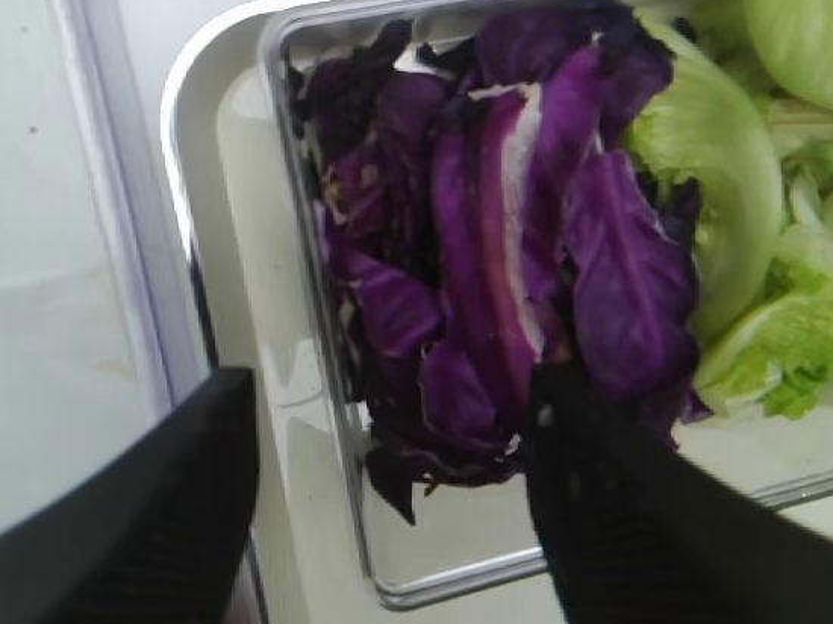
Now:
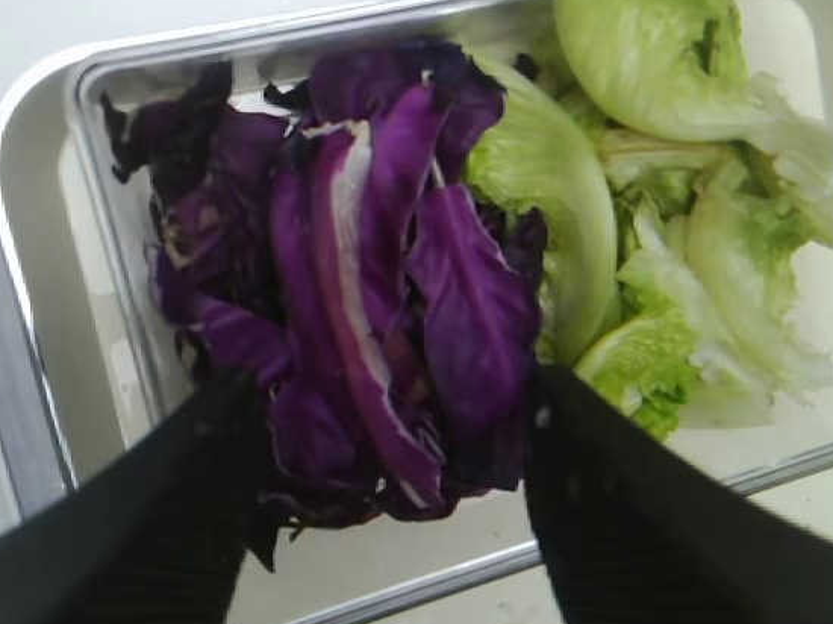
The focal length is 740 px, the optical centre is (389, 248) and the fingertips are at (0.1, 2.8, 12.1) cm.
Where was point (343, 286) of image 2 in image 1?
[506, 249]
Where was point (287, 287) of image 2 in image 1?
[444, 248]
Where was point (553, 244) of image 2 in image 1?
[706, 216]
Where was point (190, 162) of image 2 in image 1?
[357, 121]
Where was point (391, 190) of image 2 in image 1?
[554, 154]
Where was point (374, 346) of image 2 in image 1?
[530, 310]
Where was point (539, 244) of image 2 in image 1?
[694, 215]
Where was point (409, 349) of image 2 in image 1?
[553, 315]
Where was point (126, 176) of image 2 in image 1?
[301, 132]
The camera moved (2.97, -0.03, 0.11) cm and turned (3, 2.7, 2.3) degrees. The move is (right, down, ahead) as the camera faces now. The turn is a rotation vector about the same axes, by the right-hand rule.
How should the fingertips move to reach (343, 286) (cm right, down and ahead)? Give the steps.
In image 1: (506, 249)
Lens distortion: small
Corrected for the turn = (506, 249) rotated by (-3, -2.7, -2.3) degrees = (471, 284)
Disparity in x = 471 - 343 = 128 px
Pixels from centre = 471 - 389 = 82 px
Depth = (focal length · move right - pixels from centre · move ahead) / disparity = (740 · 2.97 - 82 · 0.11) / 128 = (2197.8 - 9.02) / 128 = 2188.78 / 128 = 17.1 cm
Right of the camera = (x - centre x) · depth / focal length = (343 - 389) · 17.1 / 740 = -1.1 cm
Down from the camera = (y - centre y) · depth / focal length = (286 - 248) · 17.1 / 740 = 0.9 cm
From the fingertips = (right, down, depth) - fingertips = (-1.1, 0.9, 17.1) - (0.1, 2.8, 12.1) = (-1.2, -1.9, 5.0) cm
If I closed now, would that point be between the fingertips? no
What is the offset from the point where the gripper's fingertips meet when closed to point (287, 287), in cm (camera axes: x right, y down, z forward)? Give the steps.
In image 1: (444, 248)
Lens distortion: small
Corrected for the turn = (444, 248) rotated by (-3, -2.7, -2.3) degrees = (410, 285)
Disparity in x = 410 - 287 = 123 px
Pixels from centre = 410 - 389 = 21 px
Depth = (focal length · move right - pixels from centre · move ahead) / disparity = (740 · 2.97 - 21 · 0.11) / 123 = (2197.8 - 2.31) / 123 = 2195.49 / 123 = 17.8 cm
Right of the camera = (x - centre x) · depth / focal length = (287 - 389) · 17.8 / 740 = -2.5 cm
Down from the camera = (y - centre y) · depth / focal length = (287 - 248) · 17.8 / 740 = 0.9 cm
From the fingertips = (right, down, depth) - fingertips = (-2.5, 0.9, 17.8) - (0.1, 2.8, 12.1) = (-2.6, -1.9, 5.7) cm
If I closed now, would that point be between the fingertips? no
